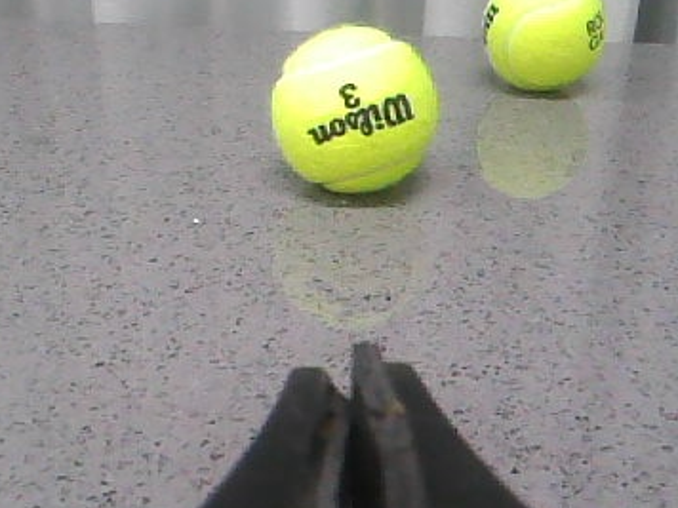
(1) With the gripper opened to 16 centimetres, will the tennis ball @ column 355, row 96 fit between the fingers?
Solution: Yes.
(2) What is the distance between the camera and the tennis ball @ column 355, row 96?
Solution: 14.1 inches.
